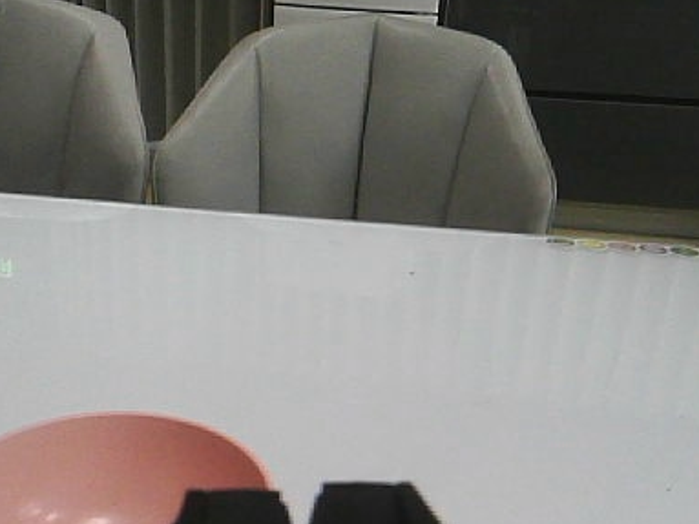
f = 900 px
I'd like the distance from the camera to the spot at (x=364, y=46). 118.2 cm
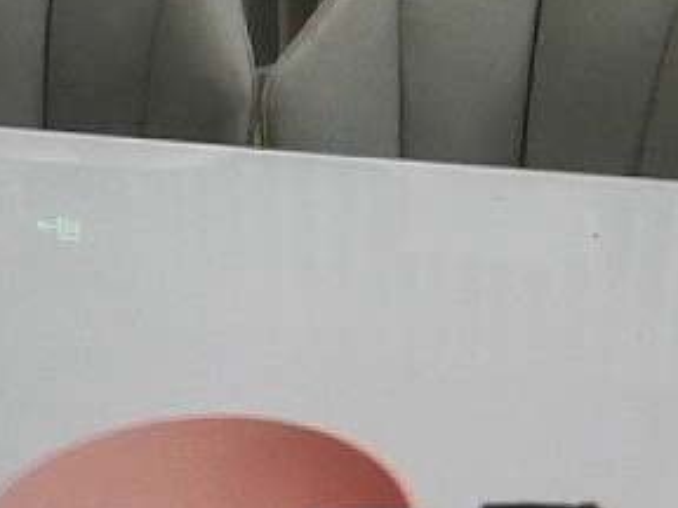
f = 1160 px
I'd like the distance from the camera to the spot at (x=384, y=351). 59.2 cm
